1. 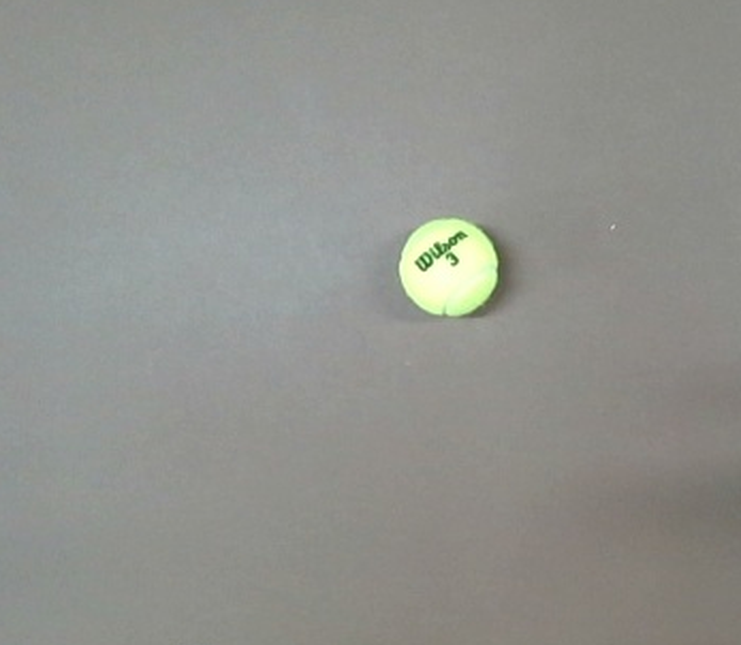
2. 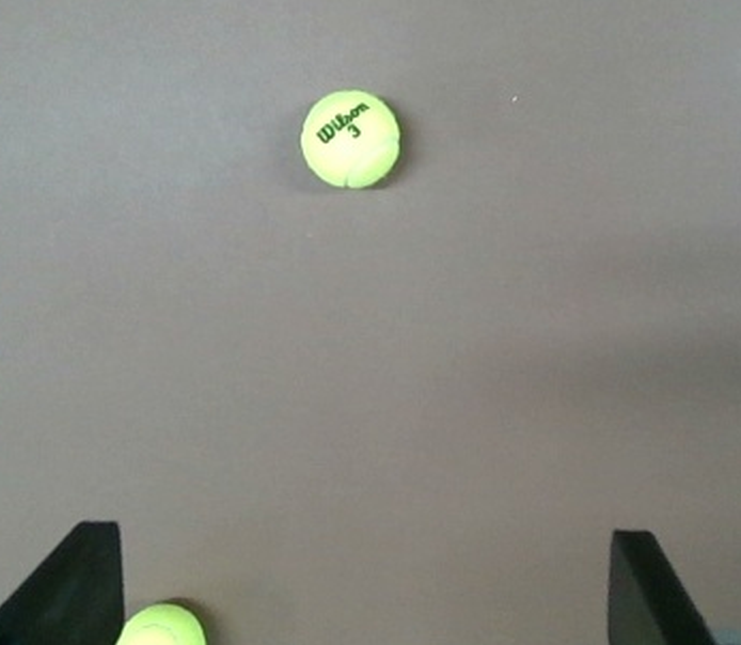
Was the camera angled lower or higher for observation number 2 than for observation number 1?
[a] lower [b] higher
a
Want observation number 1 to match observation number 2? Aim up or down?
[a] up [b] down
b
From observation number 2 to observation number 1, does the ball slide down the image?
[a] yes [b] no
a
